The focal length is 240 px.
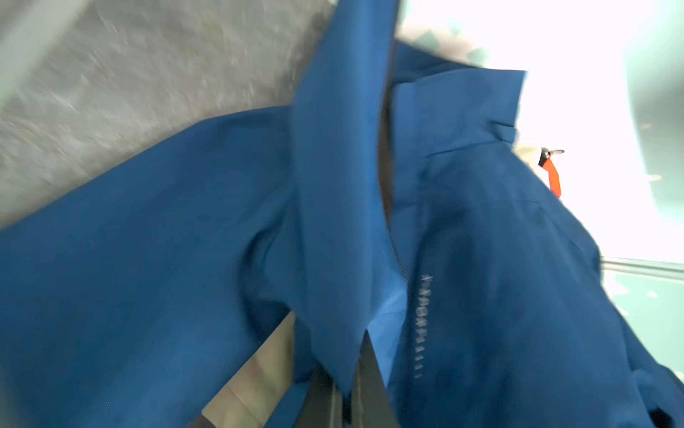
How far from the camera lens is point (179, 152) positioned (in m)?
0.207

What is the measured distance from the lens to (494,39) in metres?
0.312

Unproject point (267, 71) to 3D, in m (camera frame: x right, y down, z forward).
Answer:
(-0.082, -0.134, 0.252)

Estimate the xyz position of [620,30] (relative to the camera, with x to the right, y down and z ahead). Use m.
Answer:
(0.306, -0.184, 0.264)

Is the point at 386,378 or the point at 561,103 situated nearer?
the point at 386,378

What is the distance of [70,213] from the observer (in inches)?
6.86

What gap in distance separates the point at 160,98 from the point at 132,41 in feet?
0.144

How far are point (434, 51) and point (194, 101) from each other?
1.073ft

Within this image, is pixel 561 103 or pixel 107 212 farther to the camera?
pixel 561 103

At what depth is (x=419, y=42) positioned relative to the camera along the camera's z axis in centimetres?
34.8

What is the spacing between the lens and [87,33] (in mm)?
180

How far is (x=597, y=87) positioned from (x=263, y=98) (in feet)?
1.429

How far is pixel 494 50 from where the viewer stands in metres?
0.325

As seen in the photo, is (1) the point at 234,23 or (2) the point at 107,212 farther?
(1) the point at 234,23

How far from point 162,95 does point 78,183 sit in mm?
88

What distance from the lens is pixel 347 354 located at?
0.075 metres

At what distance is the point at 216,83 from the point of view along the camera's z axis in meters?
0.224
